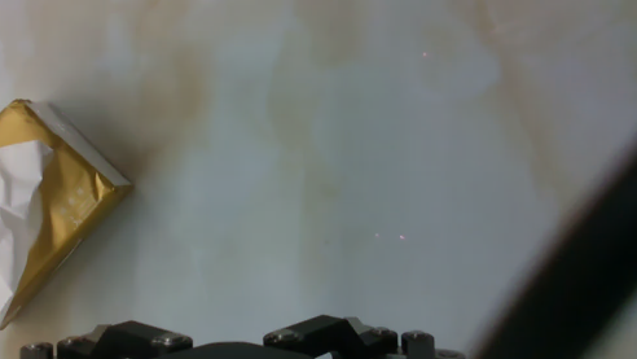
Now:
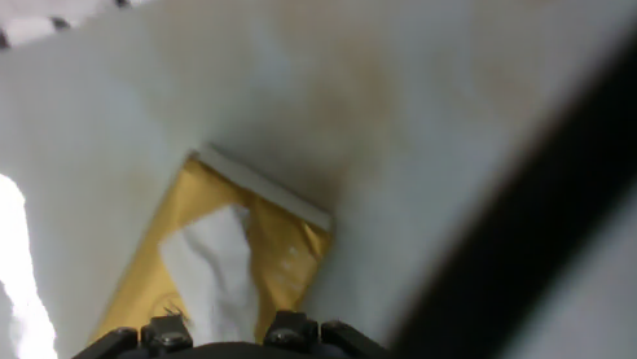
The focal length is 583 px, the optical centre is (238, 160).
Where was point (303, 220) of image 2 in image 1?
[96, 171]
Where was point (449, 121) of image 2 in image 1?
[238, 134]
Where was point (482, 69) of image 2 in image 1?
[270, 101]
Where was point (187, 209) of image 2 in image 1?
[2, 137]
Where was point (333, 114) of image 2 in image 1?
[152, 106]
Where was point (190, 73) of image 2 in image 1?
[48, 43]
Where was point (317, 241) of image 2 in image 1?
[102, 189]
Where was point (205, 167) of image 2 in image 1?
[28, 110]
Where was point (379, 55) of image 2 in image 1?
[198, 70]
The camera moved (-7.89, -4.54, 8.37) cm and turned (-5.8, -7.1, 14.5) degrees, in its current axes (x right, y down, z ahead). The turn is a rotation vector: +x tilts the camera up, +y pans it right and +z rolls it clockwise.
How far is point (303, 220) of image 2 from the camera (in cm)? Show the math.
Same point in image 1: (96, 171)
Lens distortion: small
With the camera's turn undone = (96, 171) rotated by (5.8, 7.1, -14.5) degrees = (170, 138)
Disparity in x = 170 - 303 = -133 px
Pixels from centre = 170 - 238 = -68 px
Depth = (focal length × move right - pixels from centre × move ahead) / disparity = (583 × (-7.89) - (-68) × 8.37) / (-133) = (-4599.87 - (-569.16)) / (-133) = -4030.71 / (-133) = 30.3 cm
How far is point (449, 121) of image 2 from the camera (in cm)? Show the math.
Same point in image 1: (238, 134)
Lens distortion: small
With the camera's turn undone = (238, 134) rotated by (5.8, 7.1, -14.5) degrees = (296, 66)
Disparity in x = 296 - 449 = -153 px
Pixels from centre = 296 - 238 = 58 px
Depth = (focal length × move right - pixels from centre × move ahead) / disparity = (583 × (-7.89) - 58 × 8.37) / (-153) = (-4599.87 - 485.46) / (-153) = -5085.33 / (-153) = 33.2 cm
